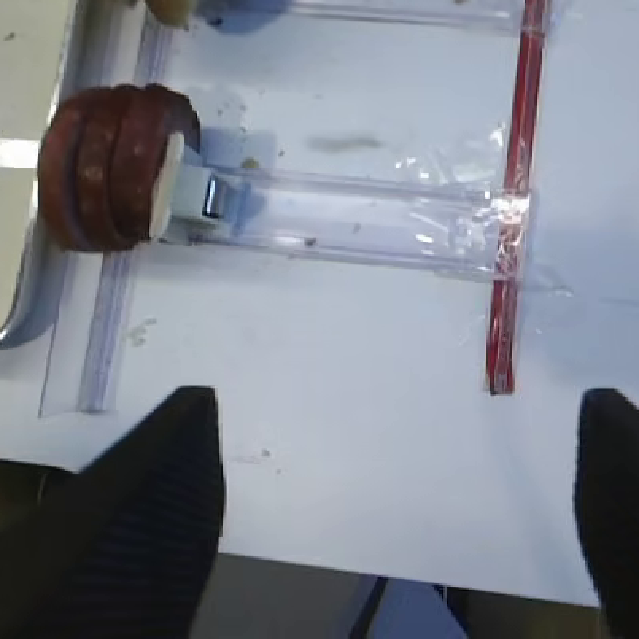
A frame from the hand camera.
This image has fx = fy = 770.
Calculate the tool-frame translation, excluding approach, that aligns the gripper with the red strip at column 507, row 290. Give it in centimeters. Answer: Go 4.6 centimeters to the right and 6.4 centimeters down.
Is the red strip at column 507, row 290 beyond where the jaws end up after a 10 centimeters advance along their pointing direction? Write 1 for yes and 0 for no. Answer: 1
